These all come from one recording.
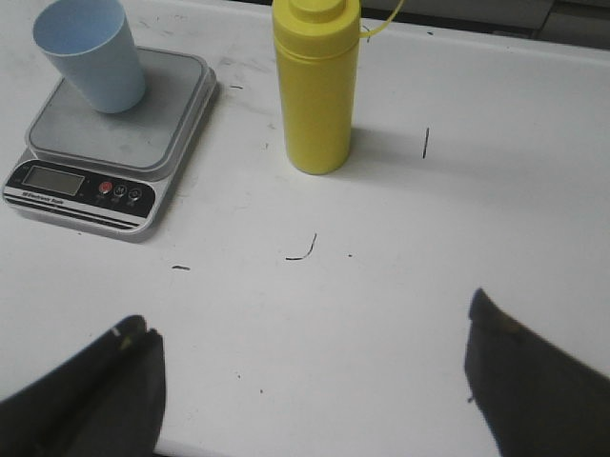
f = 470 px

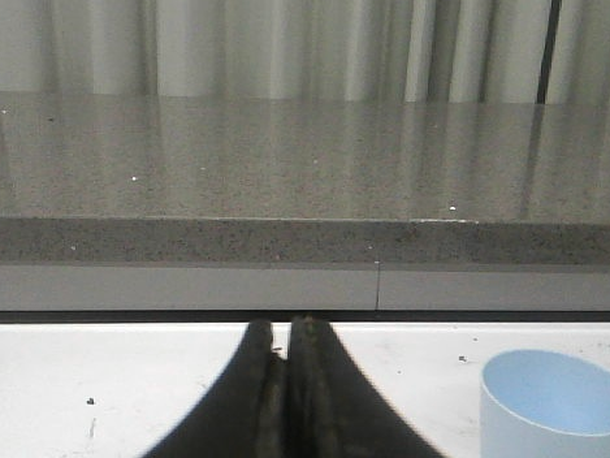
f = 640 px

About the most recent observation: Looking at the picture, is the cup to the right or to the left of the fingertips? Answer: right
